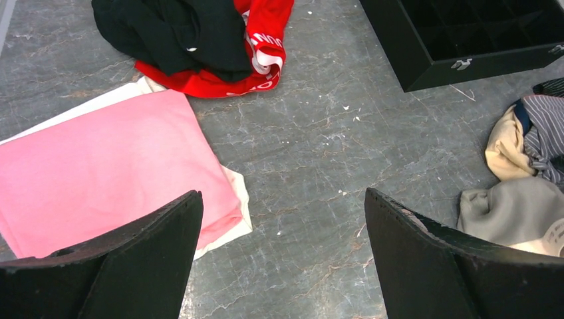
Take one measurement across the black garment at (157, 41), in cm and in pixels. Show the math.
True size ≈ 19.7 cm
Edges: (108, 41), (243, 41)
Size in the image = 243 - 108 = 135 px
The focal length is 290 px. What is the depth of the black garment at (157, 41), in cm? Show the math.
Distance = focal length · true size / size in the image = 290 · 19.7 / 135 = 42.3 cm
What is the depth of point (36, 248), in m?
0.29
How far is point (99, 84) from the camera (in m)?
0.41
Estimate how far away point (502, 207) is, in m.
0.41
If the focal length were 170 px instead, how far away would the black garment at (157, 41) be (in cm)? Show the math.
Distance = focal length · true size / size in the image = 170 · 19.7 / 135 = 24.8 cm
